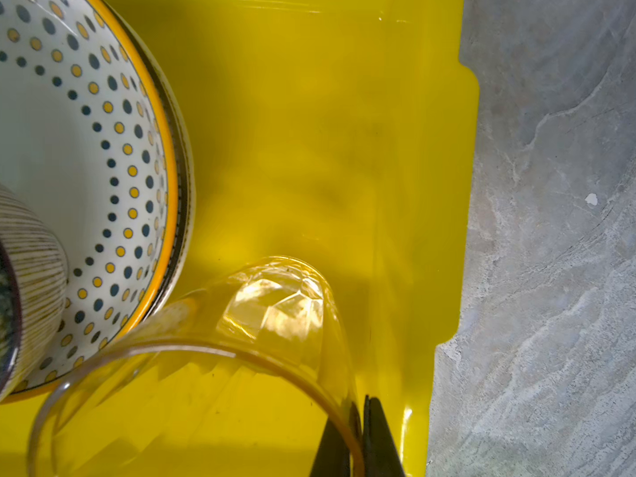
What distance is the surface at (213, 218) from the camera at? Round it. Say it as you would aloud. twenty centimetres
Where along the depth axis is the surface at (607, 92), counting from the camera? Round it. Say it as you would aloud. seventeen centimetres
what is distance of the surface at (539, 294) to the camera
Round it. Say it as you would aloud. nineteen centimetres
How far from the camera would you say the surface at (424, 1) is? Round it. Say it as you would aloud. nine centimetres
How far away does the surface at (539, 155) sit from the point where this was shot? Round it. Say it as you would aloud. eighteen centimetres
What's the camera depth reading for the surface at (81, 118)? Round it. Say it as you would aloud. seventeen centimetres
What's the z-distance of the surface at (28, 141) from the camera? Round it. Say it as you would aloud. eighteen centimetres
